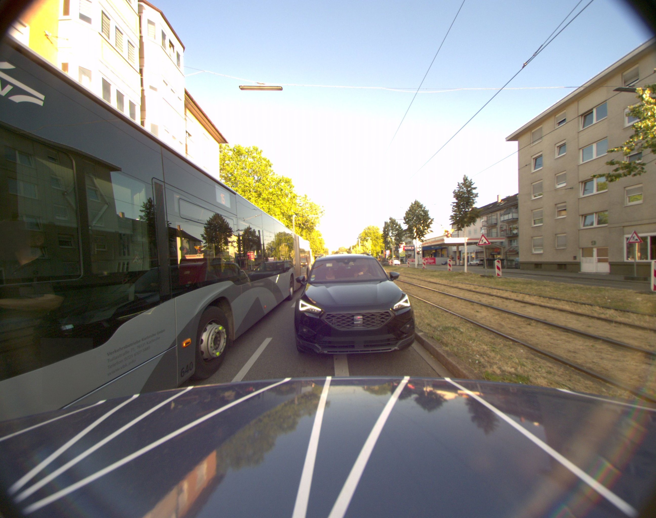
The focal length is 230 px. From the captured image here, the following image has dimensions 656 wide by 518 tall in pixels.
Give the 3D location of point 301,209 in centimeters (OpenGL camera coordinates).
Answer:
(-572, 1059, -4700)

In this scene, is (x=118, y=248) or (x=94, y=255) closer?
(x=94, y=255)

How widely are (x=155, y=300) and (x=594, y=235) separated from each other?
27.3 m

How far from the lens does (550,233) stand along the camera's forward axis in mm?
21316

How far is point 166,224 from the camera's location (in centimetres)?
238

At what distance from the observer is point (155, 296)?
2145 millimetres

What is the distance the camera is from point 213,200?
134 inches

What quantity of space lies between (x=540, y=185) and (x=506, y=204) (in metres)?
30.2

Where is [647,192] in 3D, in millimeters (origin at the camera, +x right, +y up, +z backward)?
(20455, 4440, -14796)

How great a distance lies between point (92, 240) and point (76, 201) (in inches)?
11.0

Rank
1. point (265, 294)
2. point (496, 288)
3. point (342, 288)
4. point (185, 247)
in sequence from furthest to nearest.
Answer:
point (496, 288), point (185, 247), point (265, 294), point (342, 288)

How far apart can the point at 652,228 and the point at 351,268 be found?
22644mm

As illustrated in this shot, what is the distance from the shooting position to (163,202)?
2.32 meters

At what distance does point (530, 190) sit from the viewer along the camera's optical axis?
2326 cm

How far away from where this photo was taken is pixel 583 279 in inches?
628

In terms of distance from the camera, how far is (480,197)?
16707mm

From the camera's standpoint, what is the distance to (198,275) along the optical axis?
3.01 meters

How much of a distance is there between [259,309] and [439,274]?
17.9 meters

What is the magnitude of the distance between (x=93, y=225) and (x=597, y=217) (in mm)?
27876

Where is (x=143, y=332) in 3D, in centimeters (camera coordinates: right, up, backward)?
(-161, -62, -199)

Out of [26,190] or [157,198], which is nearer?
[26,190]

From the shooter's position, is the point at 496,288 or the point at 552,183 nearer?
the point at 496,288

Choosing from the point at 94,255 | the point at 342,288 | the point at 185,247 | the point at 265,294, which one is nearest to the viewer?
the point at 94,255
